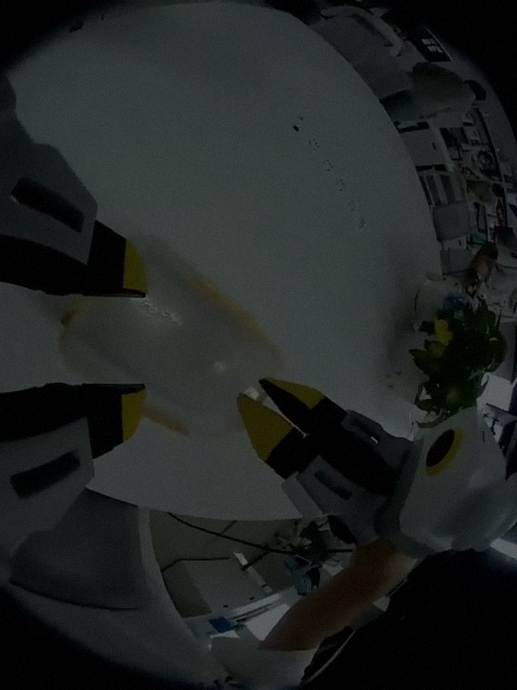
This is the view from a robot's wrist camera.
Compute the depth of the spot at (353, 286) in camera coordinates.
36.3 cm
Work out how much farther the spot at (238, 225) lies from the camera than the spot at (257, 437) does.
10.4 cm
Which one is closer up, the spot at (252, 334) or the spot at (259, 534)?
the spot at (252, 334)
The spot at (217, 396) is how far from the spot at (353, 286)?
29.0 cm
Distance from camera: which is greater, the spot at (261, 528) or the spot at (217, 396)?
the spot at (261, 528)
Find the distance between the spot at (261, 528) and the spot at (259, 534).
13.1 cm
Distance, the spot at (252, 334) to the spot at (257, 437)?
16.1 cm
